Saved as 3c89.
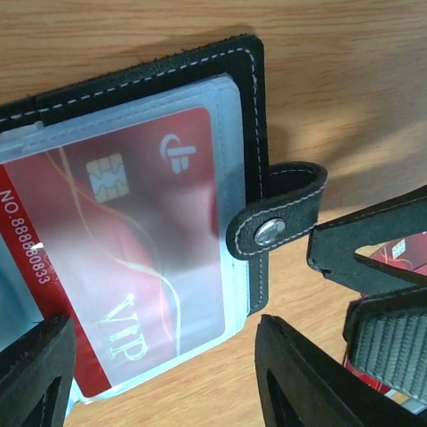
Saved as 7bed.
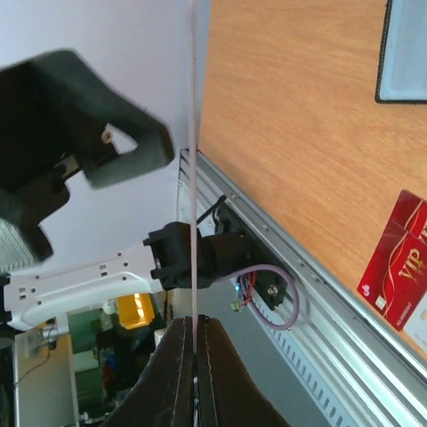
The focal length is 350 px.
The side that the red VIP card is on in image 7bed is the right.
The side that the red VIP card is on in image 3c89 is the left.
